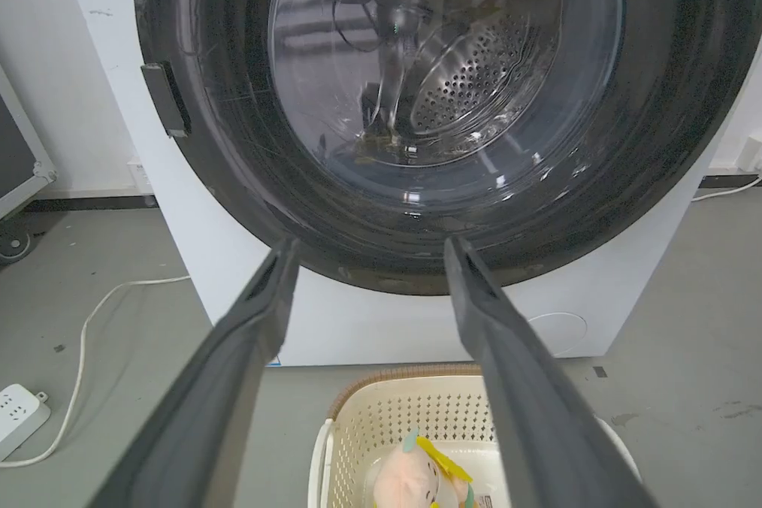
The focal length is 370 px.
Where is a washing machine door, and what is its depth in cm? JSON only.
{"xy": [663, 155], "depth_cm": 31.9}
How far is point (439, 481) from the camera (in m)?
0.36
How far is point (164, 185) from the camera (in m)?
0.38
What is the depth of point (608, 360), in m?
0.61
